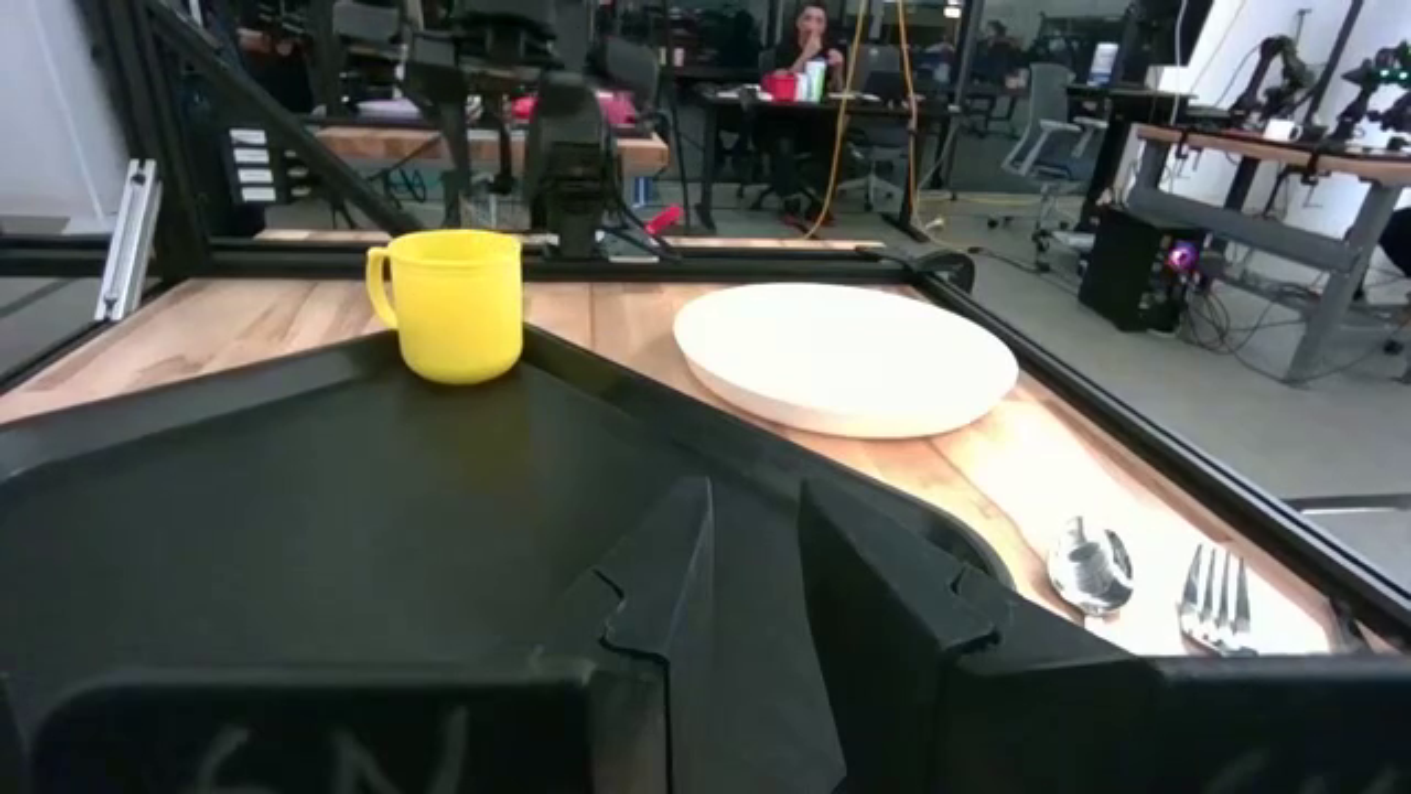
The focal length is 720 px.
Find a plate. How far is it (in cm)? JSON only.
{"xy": [849, 362], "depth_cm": 57.4}
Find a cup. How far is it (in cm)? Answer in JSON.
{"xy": [457, 287], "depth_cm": 46.6}
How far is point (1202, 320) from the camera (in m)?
3.125
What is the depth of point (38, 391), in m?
0.459
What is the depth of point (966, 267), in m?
0.757
